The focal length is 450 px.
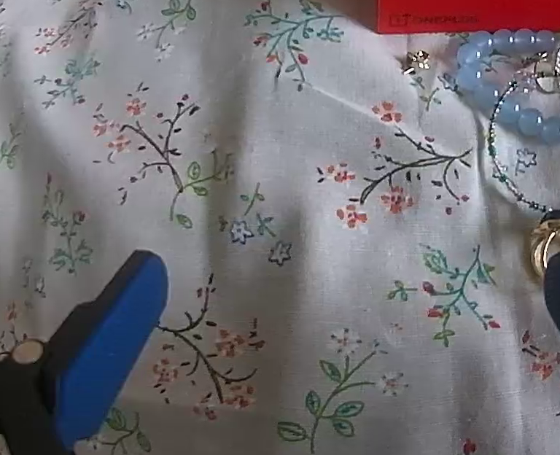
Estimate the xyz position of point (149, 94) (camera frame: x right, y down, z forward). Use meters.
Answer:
(-0.064, -0.061, 0.203)

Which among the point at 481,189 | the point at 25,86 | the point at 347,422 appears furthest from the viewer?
the point at 25,86

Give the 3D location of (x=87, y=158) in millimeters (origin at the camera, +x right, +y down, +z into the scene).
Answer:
(-92, -28, 200)

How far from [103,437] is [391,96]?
0.188 m

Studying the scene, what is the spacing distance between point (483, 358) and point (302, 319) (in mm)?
65

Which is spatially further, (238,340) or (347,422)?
(238,340)

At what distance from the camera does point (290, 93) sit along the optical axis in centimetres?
18.2

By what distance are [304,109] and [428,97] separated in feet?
0.172

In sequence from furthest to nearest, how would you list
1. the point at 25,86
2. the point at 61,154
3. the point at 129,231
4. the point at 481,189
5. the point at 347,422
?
the point at 25,86 → the point at 61,154 → the point at 129,231 → the point at 481,189 → the point at 347,422

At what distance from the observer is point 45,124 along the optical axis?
0.216m

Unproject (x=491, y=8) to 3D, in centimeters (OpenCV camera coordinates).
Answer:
(9.1, -9.4, 16.4)

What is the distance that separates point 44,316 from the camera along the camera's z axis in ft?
0.629

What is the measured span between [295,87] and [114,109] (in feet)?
0.302

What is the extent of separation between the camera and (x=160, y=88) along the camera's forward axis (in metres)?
0.203

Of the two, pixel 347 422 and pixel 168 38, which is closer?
pixel 347 422

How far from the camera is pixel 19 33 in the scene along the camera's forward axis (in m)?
0.252

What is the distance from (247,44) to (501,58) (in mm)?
117

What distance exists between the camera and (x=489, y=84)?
0.172 metres

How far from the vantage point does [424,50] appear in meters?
0.181

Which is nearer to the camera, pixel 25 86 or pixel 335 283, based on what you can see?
pixel 335 283

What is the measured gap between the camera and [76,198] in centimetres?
19.7

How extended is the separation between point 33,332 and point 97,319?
0.464 feet

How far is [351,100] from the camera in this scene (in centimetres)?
17.8
